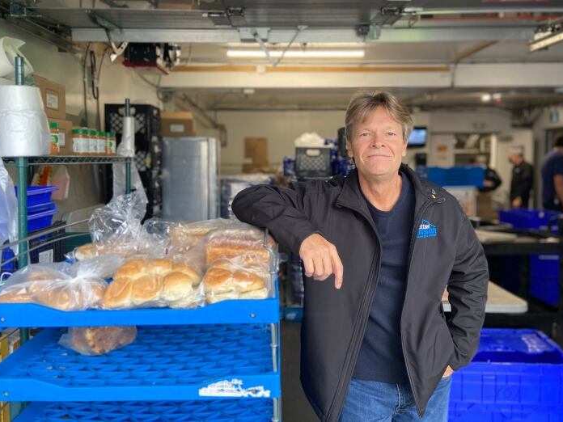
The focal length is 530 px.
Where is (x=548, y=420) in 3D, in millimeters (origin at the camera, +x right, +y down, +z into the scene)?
(1231, 970, 2472)

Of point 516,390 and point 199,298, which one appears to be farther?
point 516,390

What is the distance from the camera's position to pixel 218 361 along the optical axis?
154cm

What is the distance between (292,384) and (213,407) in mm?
1981

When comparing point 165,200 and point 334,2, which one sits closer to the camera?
point 334,2

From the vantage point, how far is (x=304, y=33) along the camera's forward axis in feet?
11.5

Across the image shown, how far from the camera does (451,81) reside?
759 centimetres

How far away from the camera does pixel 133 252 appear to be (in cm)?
168

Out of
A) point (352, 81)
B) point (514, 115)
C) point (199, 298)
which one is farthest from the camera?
point (514, 115)

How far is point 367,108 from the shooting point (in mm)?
1593

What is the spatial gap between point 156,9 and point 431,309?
2.21m

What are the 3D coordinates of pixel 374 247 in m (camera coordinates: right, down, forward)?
(0.27, 0.11, 1.54)

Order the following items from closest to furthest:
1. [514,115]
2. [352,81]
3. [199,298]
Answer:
[199,298] → [352,81] → [514,115]

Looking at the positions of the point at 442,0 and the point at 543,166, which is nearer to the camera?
the point at 442,0

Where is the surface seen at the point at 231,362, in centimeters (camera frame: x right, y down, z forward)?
(-14, 44, 154)

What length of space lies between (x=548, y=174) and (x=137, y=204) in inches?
279

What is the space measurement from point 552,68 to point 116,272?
25.3ft

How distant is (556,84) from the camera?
7.54 meters

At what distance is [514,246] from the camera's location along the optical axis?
4519 mm

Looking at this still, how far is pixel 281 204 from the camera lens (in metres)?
1.57

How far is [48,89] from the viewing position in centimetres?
261

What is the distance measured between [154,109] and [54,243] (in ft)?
9.56

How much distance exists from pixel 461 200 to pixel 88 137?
4816 mm
